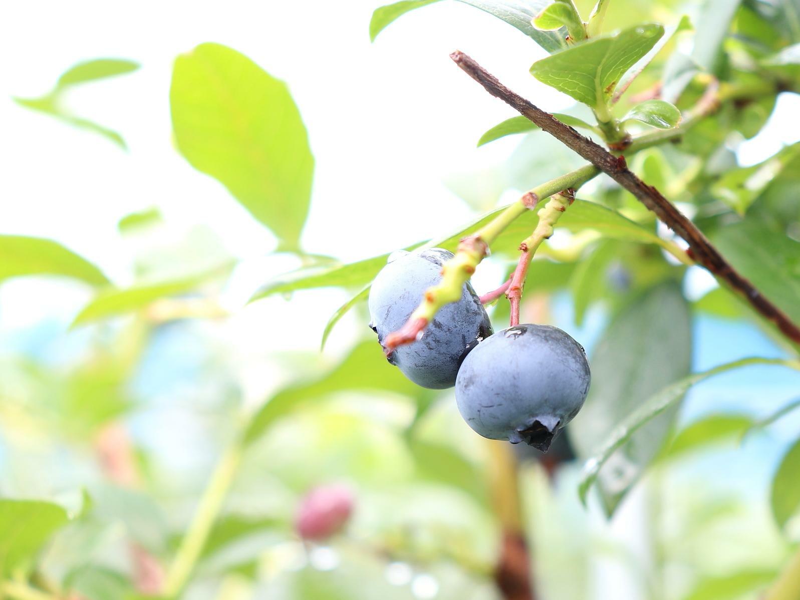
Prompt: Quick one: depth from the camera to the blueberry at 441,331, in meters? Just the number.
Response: 0.121

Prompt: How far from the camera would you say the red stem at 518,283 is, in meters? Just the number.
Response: 0.117

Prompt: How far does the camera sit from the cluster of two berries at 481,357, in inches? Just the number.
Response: 4.6

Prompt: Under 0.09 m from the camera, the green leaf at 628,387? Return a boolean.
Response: false

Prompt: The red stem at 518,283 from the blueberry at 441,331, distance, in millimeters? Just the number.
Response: 10

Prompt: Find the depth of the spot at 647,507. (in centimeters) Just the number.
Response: 26.4

